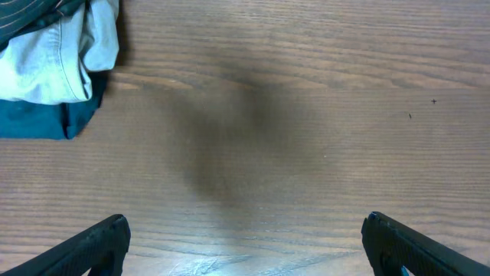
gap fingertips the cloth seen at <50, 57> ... 10 inches
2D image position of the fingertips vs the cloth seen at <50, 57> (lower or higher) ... lower
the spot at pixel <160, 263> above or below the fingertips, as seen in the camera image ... below
